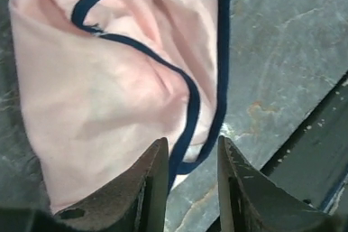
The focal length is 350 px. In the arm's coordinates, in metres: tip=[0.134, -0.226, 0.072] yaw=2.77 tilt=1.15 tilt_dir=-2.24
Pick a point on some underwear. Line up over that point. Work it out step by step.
Underwear: at (111, 66)
Where the gripper would land: (130, 153)
Error right in the picture ~ -0.017 m
Error up in the picture ~ 0.047 m
Picture right, in the arm's axes = (cos(yaw), sin(yaw)) = (cos(2.77), sin(2.77)) = (-0.932, 0.363)
Picture up, in the arm's axes = (-sin(yaw), cos(yaw)) = (-0.363, -0.932)
Move = error right * picture right + error up * picture up = -0.017 * (-0.932, 0.363) + 0.047 * (-0.363, -0.932) = (-0.001, -0.050) m
New position = tip + move = (0.134, -0.226) + (-0.001, -0.050) = (0.133, -0.276) m
Distance to move = sqrt((-0.001)**2 + (-0.050)**2) = 0.050 m
Lined up before the move (within 0.02 m)? 0.050 >= 0.02, so no
